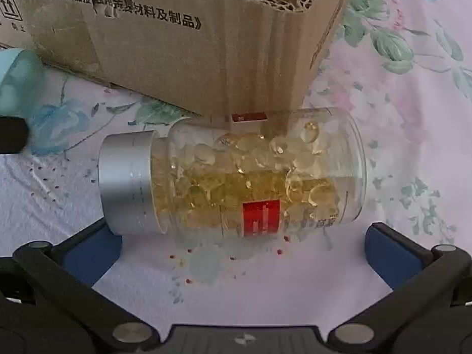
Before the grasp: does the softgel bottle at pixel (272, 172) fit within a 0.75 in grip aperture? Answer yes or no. No.
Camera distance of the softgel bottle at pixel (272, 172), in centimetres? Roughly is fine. 13 cm.
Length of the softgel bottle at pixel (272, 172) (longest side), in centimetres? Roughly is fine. 9 cm.
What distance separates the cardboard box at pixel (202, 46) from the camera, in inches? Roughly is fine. 5 in.
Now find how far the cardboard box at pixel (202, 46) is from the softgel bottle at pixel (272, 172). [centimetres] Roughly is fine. 5 cm.
